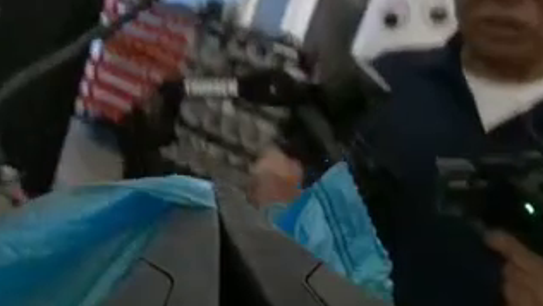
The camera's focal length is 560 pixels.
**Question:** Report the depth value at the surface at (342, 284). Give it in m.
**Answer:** Estimated at 0.072 m.

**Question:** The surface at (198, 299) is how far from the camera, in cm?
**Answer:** About 6.4 cm from the camera.

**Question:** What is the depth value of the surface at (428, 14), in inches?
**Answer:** Approximately 105.6 in.

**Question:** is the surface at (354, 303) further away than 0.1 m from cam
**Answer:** No.

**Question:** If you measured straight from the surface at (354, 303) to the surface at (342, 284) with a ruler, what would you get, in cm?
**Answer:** Best guess: 0.5 cm.

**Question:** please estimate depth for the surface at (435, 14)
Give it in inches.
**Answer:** Depth: 104.0 in.

